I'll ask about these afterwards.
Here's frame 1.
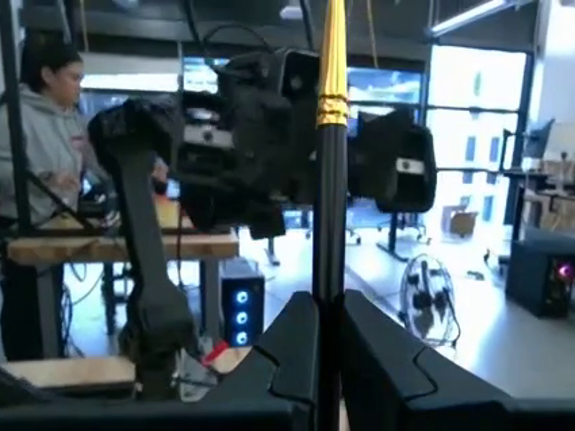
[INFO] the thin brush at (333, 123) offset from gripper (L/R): 0.1 centimetres to the left
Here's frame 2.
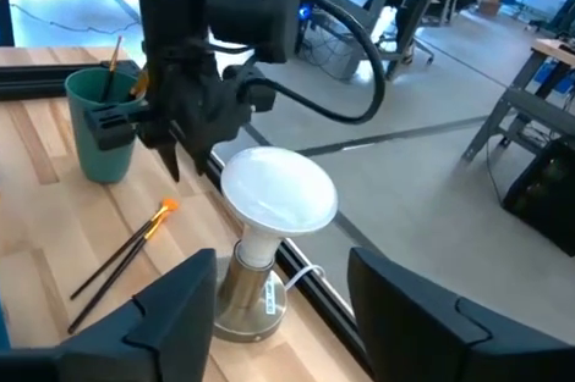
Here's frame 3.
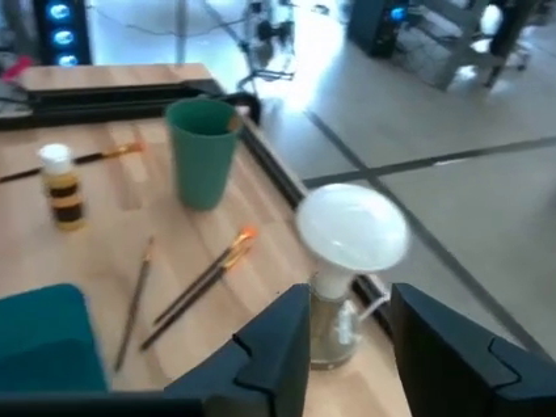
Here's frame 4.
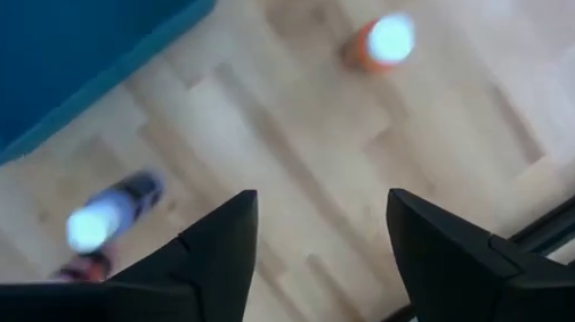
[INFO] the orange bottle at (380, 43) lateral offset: 3.9 centimetres to the right
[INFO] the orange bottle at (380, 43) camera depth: 21.9 centimetres
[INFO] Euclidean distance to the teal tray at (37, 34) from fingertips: 32.7 centimetres
